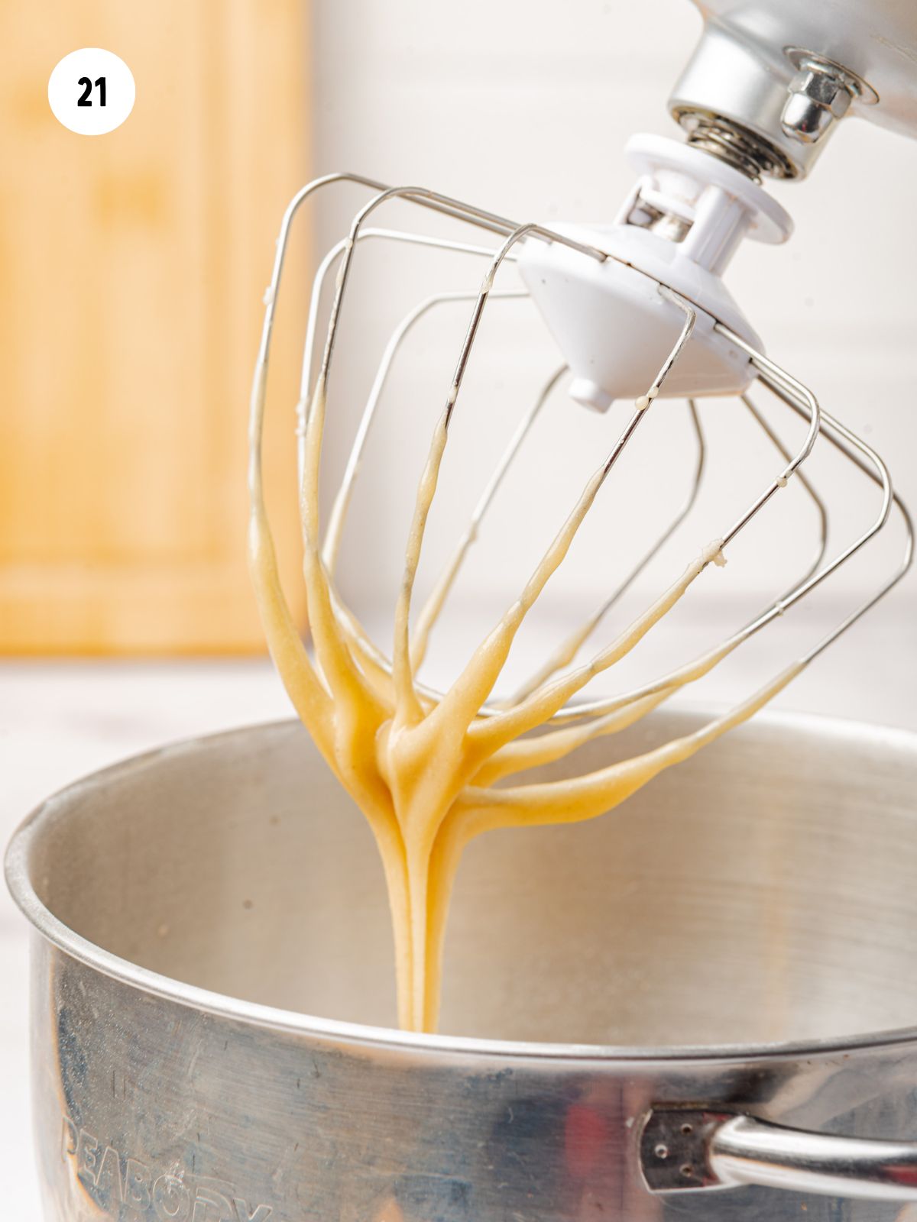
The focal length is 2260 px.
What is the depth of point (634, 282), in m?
0.431
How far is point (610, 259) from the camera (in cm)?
43.1
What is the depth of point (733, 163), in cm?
44.0
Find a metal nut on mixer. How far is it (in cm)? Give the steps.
Pixel: (819, 97)
Endpoints: (790, 134), (841, 67)
Span in the image = √((841 - 790)² + (134 - 67)²) = 84 px
Actual span ≈ 1.6 cm
Distance from the camera = focal length × actual span / span in the image = 2260 × 1.6 / 84 = 43.0 cm
